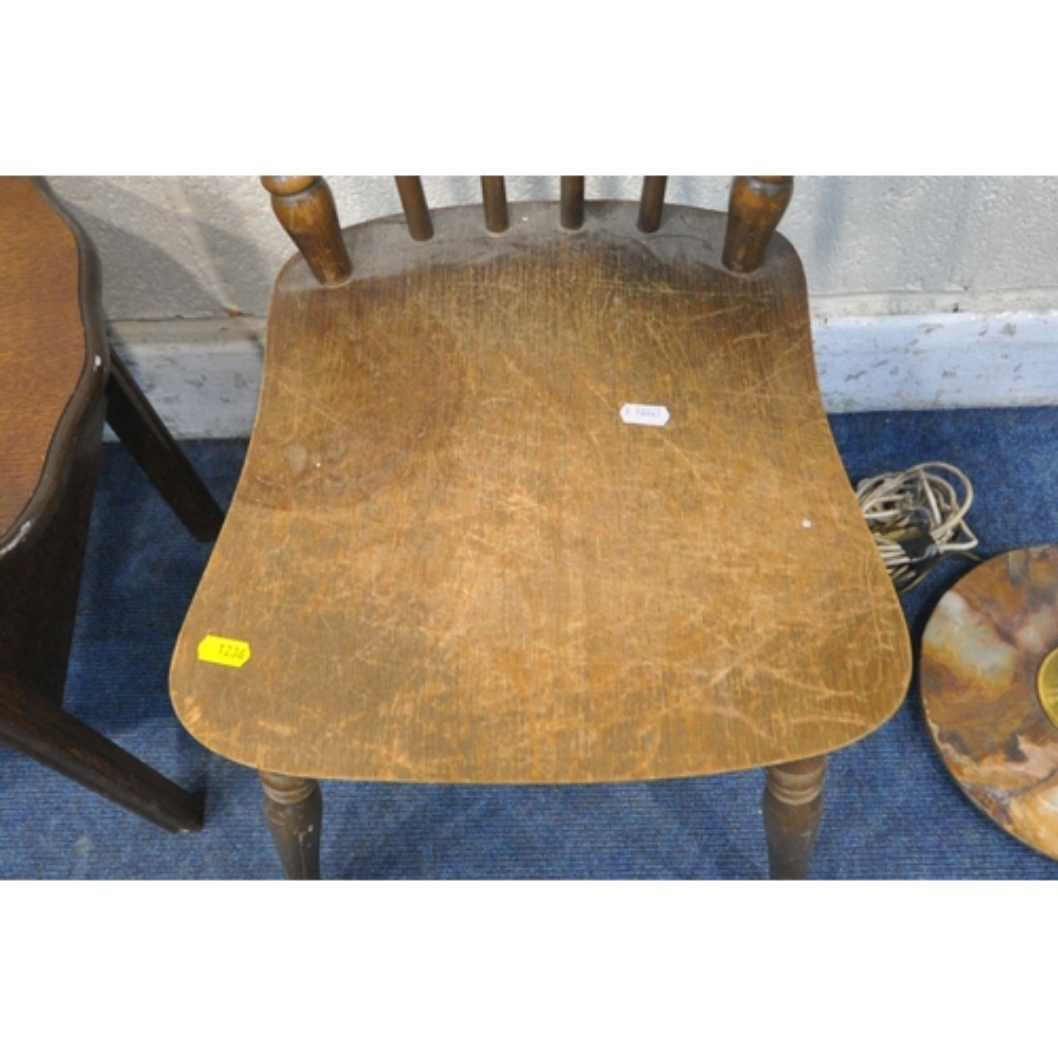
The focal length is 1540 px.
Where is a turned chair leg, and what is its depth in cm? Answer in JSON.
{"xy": [792, 815], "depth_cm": 90.3}
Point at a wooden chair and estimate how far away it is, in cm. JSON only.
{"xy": [540, 513], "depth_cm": 88.6}
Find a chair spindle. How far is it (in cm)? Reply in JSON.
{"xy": [312, 225], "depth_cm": 92.3}
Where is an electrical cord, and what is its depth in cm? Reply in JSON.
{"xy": [917, 519], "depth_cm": 123.7}
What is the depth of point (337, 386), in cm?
93.2
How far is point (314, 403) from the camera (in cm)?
92.6
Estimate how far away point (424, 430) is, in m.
0.916
